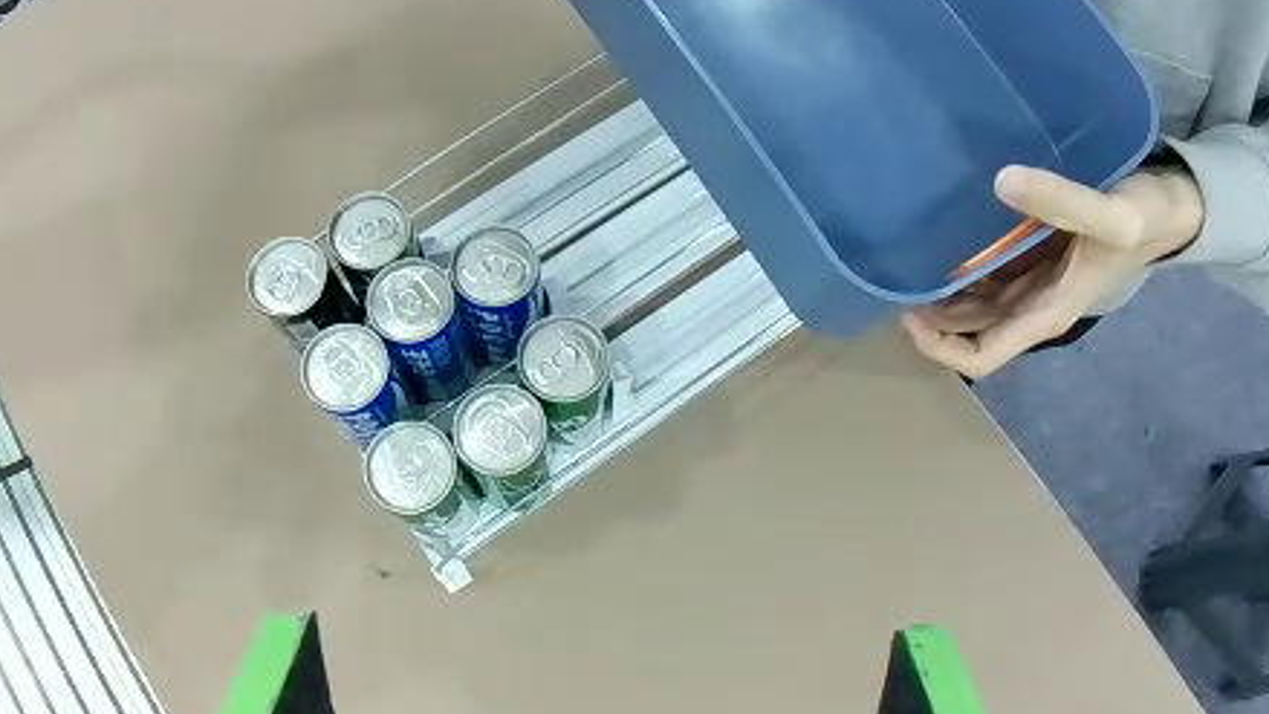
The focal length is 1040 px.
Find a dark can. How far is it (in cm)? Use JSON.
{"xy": [495, 264], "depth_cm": 59.7}
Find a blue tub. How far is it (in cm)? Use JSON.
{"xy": [851, 33], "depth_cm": 53.0}
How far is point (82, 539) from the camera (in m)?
0.688
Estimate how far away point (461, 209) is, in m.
0.757
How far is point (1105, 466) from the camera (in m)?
1.618
